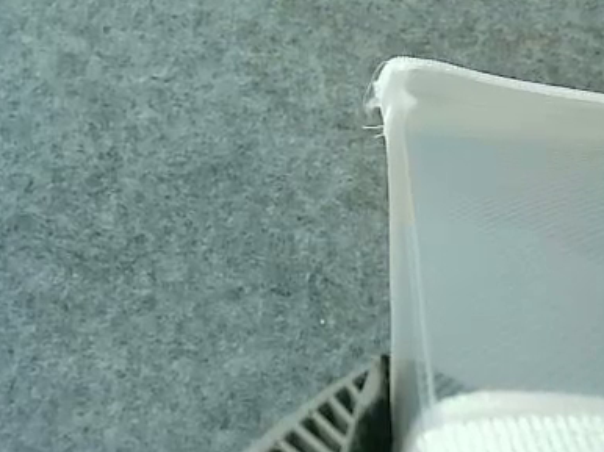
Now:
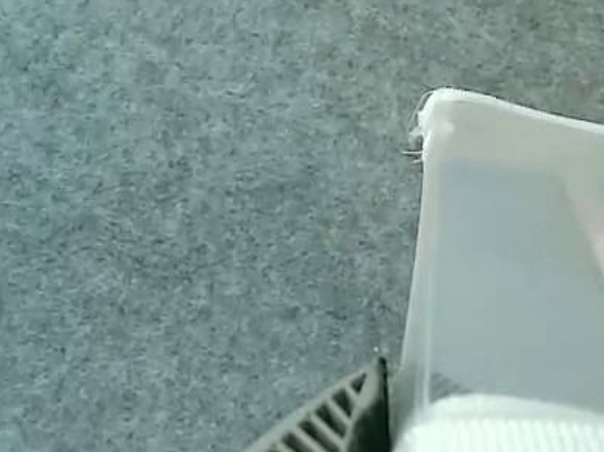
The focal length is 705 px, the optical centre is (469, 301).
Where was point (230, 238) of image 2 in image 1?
[167, 224]
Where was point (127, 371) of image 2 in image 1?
[77, 366]
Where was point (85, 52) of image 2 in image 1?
[2, 49]
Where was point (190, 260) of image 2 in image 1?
[129, 250]
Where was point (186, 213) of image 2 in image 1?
[121, 203]
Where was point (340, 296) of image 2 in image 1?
[282, 273]
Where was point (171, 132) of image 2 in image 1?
[98, 123]
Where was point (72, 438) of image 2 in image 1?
[29, 437]
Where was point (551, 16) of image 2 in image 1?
out of view
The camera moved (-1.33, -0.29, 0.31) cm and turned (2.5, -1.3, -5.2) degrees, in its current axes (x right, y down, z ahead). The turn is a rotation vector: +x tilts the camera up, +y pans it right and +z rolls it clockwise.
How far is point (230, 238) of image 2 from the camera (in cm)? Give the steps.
In image 1: (167, 224)
Lens distortion: small
Without the rotation = (167, 224) rotated by (-2.5, 1.3, 5.2) degrees = (194, 230)
Disparity in x = 194 - 230 = -36 px
Pixels from centre = 194 - 469 = -275 px
Depth = (focal length * move right - pixels from centre * move ahead) / disparity = (705 * (-1.33) - (-275) * 0.31) / (-36) = (-937.65 - (-85.25)) / (-36) = -852.4 / (-36) = 23.7 cm
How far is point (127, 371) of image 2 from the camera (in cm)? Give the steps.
In image 1: (77, 366)
Lens distortion: small
Without the rotation = (77, 366) rotated by (-2.5, 1.3, 5.2) degrees = (91, 361)
Disparity in x = 91 - 127 = -36 px
Pixels from centre = 91 - 469 = -378 px
Depth = (focal length * move right - pixels from centre * move ahead) / disparity = (705 * (-1.33) - (-378) * 0.31) / (-36) = (-937.65 - (-117.18)) / (-36) = -820.47 / (-36) = 22.8 cm
